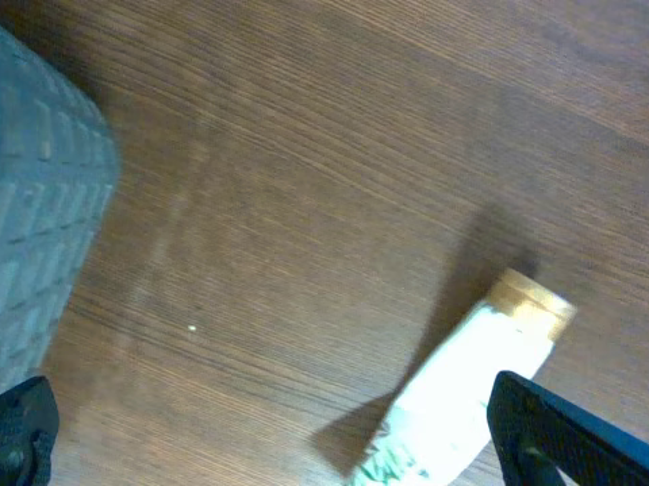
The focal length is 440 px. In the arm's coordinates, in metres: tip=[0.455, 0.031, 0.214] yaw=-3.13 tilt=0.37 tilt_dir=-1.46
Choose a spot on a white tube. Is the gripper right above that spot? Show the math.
White tube: at (431, 438)
Going straight down, the gripper lands at: (286, 265)
Error right in the picture ≈ 0.099 m
Error up in the picture ≈ -0.112 m
Picture right, in the arm's axes = (cos(yaw), sin(yaw)) = (cos(-3.13), sin(-3.13)) = (-1.000, -0.012)
Picture up, in the arm's axes = (-sin(yaw), cos(yaw)) = (0.012, -1.000)
Move = error right × picture right + error up × picture up = 0.099 × (-1.000, -0.012) + (-0.112) × (0.012, -1.000) = (-0.100, 0.111) m
New position = tip + move = (0.455, 0.031) + (-0.100, 0.111) = (0.355, 0.142) m
Distance to move = √((-0.100)² + 0.111²) = 0.149 m
Lined up (within 0.02 m)? 0.149 ≥ 0.02, so no
